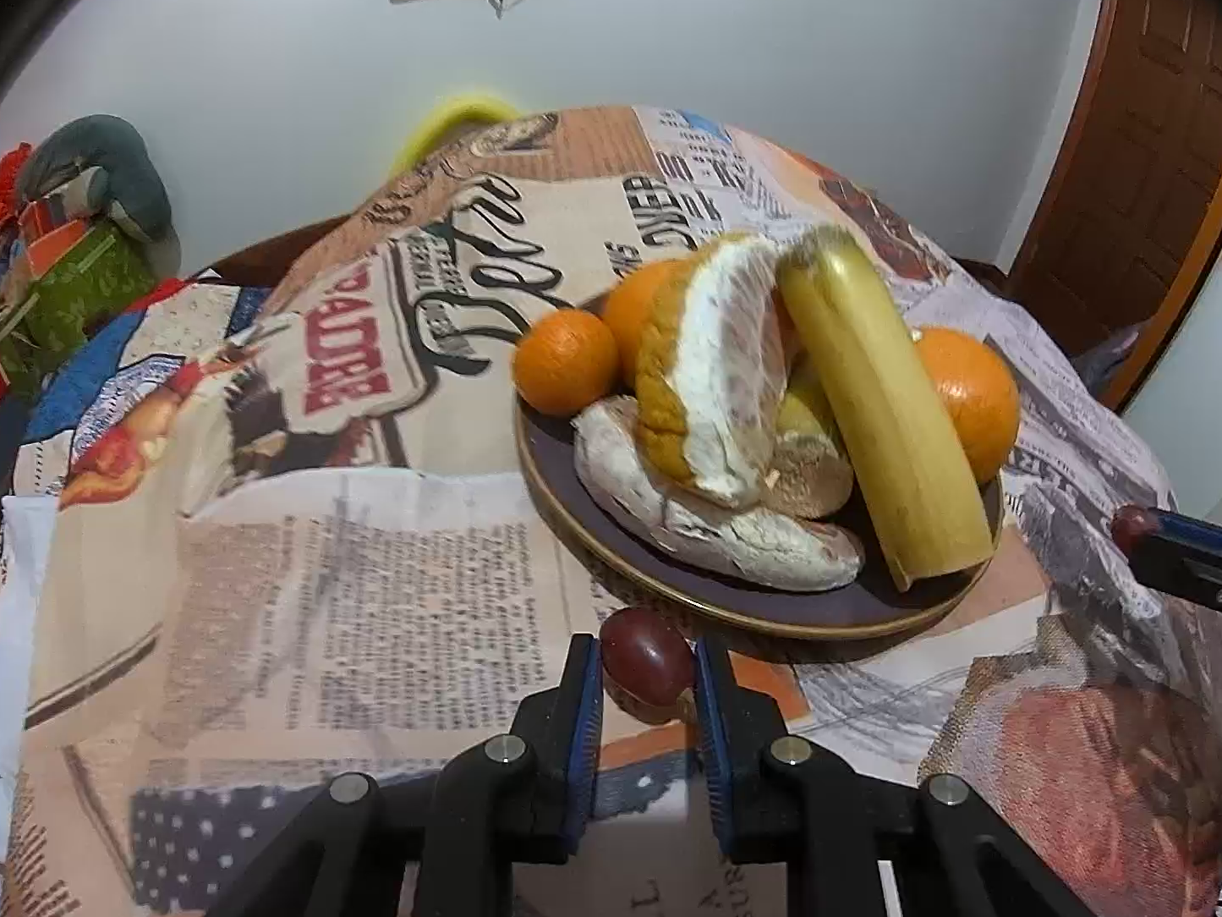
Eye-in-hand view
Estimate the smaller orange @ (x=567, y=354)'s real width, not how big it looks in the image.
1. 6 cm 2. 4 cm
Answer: 2
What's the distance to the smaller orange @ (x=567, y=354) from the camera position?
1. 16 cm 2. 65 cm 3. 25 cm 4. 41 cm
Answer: 1
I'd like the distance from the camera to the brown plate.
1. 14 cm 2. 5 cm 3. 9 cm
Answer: 1
